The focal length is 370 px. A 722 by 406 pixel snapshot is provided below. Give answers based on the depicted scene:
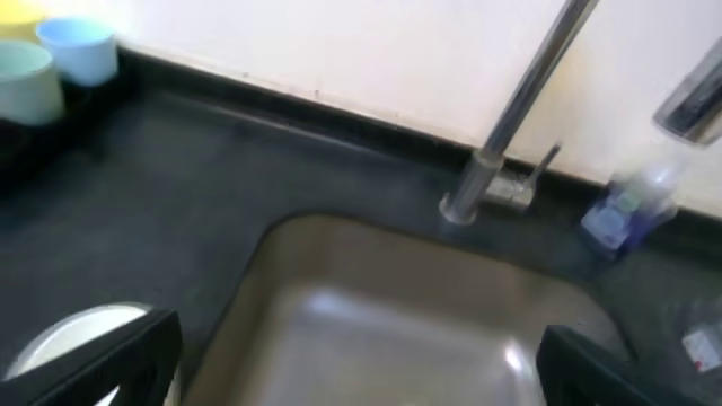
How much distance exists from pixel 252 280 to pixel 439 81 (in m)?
0.32

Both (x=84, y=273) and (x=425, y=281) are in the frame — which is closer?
(x=84, y=273)

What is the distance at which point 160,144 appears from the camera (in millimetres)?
448

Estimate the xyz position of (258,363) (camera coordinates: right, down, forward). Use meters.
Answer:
(-0.084, 0.132, 0.308)

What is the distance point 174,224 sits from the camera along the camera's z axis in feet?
1.24

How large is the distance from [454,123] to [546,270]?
8.49 inches

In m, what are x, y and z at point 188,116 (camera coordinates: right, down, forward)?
(-0.227, -0.120, 0.490)

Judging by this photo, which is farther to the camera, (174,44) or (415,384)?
(174,44)

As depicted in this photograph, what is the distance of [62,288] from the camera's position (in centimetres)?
31.3

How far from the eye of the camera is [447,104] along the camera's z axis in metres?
0.47

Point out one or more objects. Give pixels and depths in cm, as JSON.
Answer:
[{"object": "blue bottle", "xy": [626, 209], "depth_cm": 43.3}]

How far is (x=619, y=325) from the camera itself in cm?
40.2

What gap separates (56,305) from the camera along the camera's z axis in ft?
0.99

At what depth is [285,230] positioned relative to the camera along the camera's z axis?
0.41m

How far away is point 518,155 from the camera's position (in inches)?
19.84

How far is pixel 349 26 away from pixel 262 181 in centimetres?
20.9

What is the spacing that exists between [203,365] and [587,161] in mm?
513
